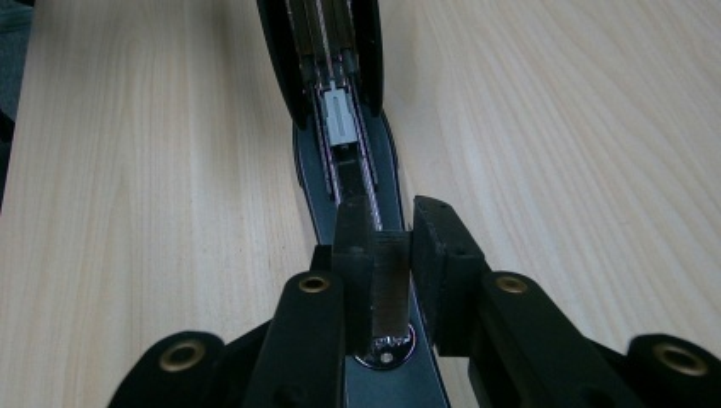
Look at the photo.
Input: Depth reading at the spot at (x=403, y=124)? [inches] A rough figure will do.
Output: 8 inches, roughly.
Input: How far away does the spot at (x=630, y=70) sit from the point where this was shot? [inches] A rough figure will do.
Output: Estimated at 9 inches.
Input: Could you figure out which of the grey pusher block at (x=340, y=114) and the spot at (x=558, y=56) is farther away?
Output: It would be the spot at (x=558, y=56).
Input: Depth to the spot at (x=624, y=186), please. [inches] A rough figure will do.
Output: The camera is 8 inches from the spot at (x=624, y=186).
